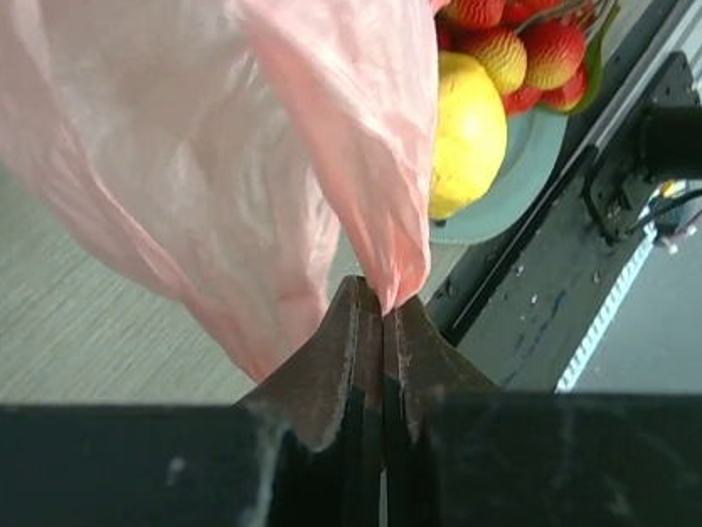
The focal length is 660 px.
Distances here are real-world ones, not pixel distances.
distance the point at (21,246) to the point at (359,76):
0.196 m
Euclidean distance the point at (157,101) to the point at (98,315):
0.155 m
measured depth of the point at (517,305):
0.469 m
